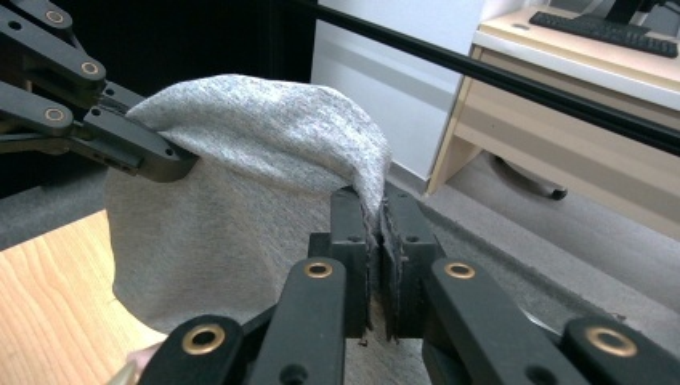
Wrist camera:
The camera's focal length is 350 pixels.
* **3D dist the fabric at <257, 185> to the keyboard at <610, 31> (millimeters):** 1473
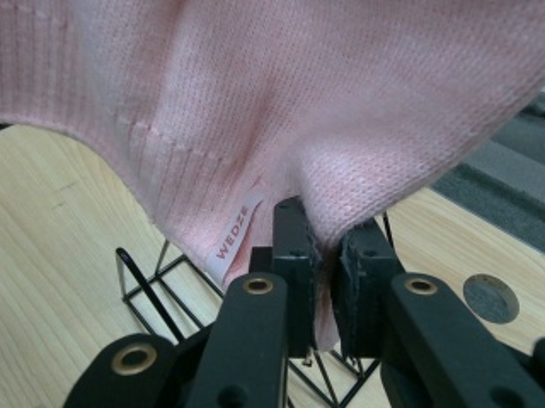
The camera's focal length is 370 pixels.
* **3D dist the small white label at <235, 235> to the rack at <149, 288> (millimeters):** 217
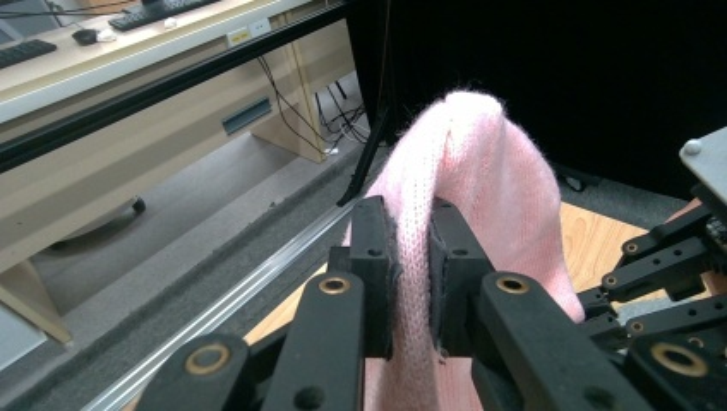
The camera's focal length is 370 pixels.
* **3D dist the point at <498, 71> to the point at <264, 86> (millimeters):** 834
